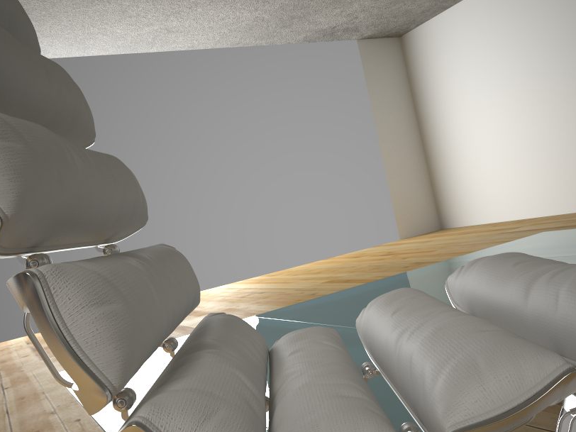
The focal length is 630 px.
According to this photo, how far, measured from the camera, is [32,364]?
376 centimetres

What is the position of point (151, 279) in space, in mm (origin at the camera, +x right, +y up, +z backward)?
(-139, -65, -649)

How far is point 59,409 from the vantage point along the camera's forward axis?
7.84 feet

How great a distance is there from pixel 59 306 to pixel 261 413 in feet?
0.71

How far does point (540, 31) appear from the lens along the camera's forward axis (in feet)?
19.4

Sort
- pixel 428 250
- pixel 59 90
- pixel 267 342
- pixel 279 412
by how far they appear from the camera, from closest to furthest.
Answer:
pixel 279 412, pixel 59 90, pixel 267 342, pixel 428 250

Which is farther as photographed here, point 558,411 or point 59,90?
point 558,411

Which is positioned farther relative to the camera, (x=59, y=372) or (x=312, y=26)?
(x=312, y=26)

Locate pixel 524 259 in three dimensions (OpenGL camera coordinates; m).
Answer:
(0.32, -0.06, -0.84)

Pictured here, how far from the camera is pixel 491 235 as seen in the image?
216 inches

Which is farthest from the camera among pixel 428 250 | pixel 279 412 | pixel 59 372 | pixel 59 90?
pixel 428 250

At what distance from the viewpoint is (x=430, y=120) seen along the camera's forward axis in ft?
24.8

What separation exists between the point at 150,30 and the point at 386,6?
2.41 m

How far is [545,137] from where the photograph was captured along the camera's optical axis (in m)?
6.12

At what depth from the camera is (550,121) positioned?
603 cm

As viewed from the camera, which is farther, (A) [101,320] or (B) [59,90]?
(B) [59,90]

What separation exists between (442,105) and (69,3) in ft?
14.1

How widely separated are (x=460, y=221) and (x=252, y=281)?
2.79m

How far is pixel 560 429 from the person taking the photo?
96 centimetres

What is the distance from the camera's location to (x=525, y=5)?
6.03 m

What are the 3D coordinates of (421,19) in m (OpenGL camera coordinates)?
(1.54, 2.26, -7.16)

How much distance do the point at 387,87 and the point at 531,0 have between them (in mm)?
2064

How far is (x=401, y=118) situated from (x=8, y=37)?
7.22 m
